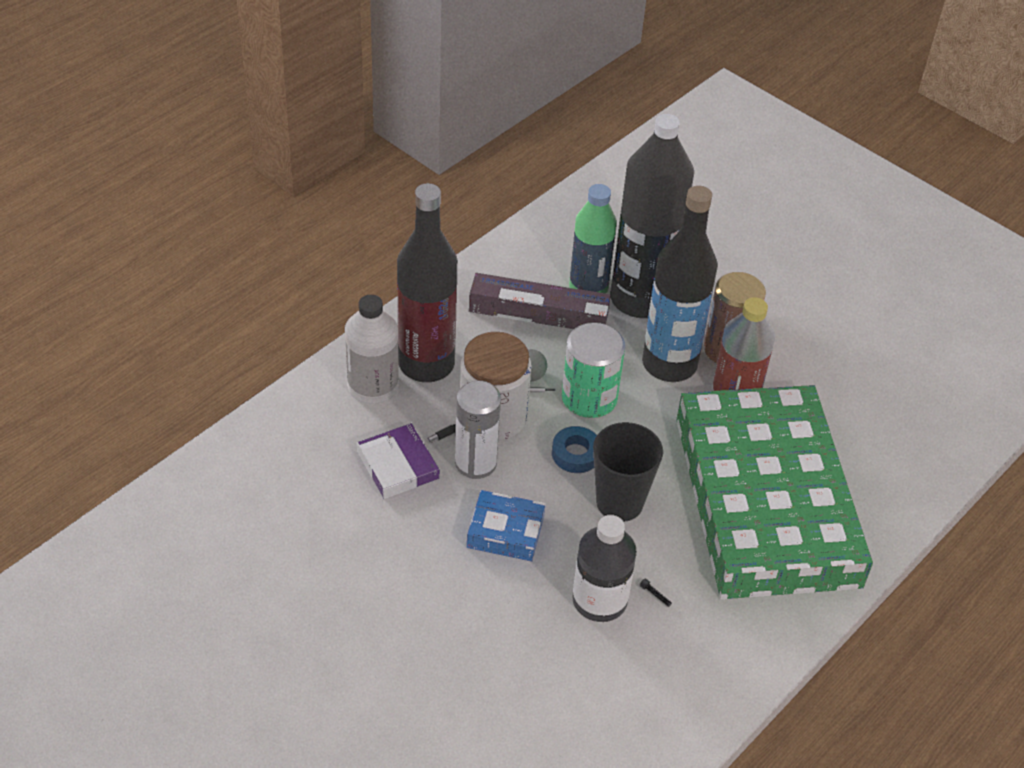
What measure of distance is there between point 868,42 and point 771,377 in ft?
6.932

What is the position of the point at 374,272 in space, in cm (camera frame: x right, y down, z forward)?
(-29.2, -23.7, 336.2)

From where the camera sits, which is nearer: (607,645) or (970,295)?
(607,645)

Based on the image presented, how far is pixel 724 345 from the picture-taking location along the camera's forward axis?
6.622 feet

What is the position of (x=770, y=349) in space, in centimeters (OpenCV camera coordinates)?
(32.7, -4.4, 200.8)

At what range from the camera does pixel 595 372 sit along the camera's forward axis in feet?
6.540

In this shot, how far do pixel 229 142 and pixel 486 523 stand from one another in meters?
1.953

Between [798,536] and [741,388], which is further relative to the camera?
[741,388]

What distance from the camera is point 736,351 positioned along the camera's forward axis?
2.001m

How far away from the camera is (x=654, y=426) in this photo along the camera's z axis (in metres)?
2.061

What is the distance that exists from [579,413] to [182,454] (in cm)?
50.9

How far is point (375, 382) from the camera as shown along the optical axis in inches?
80.04

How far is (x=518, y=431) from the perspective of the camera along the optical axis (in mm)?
2034

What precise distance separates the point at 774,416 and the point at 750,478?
10.9cm

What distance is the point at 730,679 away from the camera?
181.5cm

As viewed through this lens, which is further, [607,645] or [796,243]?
[796,243]

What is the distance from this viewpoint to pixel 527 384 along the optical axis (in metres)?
1.983
